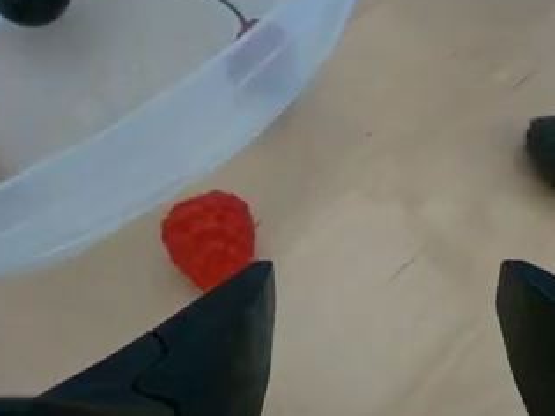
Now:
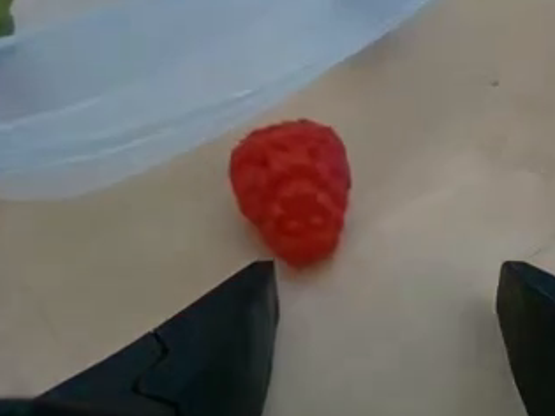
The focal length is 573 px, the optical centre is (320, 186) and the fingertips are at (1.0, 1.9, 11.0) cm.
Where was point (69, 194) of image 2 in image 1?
[35, 267]
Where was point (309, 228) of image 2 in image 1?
[226, 273]
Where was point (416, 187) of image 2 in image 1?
[310, 228]
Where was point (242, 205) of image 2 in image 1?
[174, 261]
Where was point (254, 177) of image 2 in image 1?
[180, 239]
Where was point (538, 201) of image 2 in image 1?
[402, 227]
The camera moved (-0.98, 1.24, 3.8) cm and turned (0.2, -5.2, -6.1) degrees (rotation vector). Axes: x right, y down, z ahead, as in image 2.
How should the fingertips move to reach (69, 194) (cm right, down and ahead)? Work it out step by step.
Match in image 1: (35, 267)
Lens distortion: small
With the camera's turn undone = (35, 267) rotated by (-0.2, 5.2, 6.1) degrees = (90, 239)
Parallax in y = 239 - 194 = 45 px
Pixels from centre = 239 - 186 = 53 px
Depth = (focal length × move down - pixels from centre × move ahead) / parallax = (573 × 1.24 - 53 × 3.8) / 45 = (710.52 - 201.4) / 45 = 509.12 / 45 = 11.3 cm
Right of the camera = (x - centre x) × depth / focal length = (69 - 320) × 11.3 / 573 = -4.9 cm
Down from the camera = (y - centre y) × depth / focal length = (194 - 186) × 11.3 / 573 = 0.2 cm
From the fingertips = (right, down, depth) - fingertips = (-4.9, 0.2, 11.3) - (1.0, 1.9, 11.0) = (-5.9, -1.7, 0.3) cm
Would the fingertips close on that exact spot? no
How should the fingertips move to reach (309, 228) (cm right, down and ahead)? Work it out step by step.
Match in image 1: (226, 273)
Lens distortion: small
With the camera's turn undone = (226, 273) rotated by (-0.2, 5.2, 6.1) degrees = (270, 266)
Parallax in x = 270 - 309 = -39 px
Pixels from centre = 270 - 320 = -50 px
Depth = (focal length × move right - pixels from centre × move ahead) / parallax = (573 × (-0.98) - (-50) × 3.8) / (-39) = (-561.54 - (-190)) / (-39) = -371.54 / (-39) = 9.5 cm
Right of the camera = (x - centre x) × depth / focal length = (309 - 320) × 9.5 / 573 = -0.2 cm
Down from the camera = (y - centre y) × depth / focal length = (228 - 186) × 9.5 / 573 = 0.7 cm
From the fingertips = (right, down, depth) - fingertips = (-0.2, 0.7, 9.5) - (1.0, 1.9, 11.0) = (-1.2, -1.2, -1.5) cm
Would the fingertips close on that exact spot? maybe
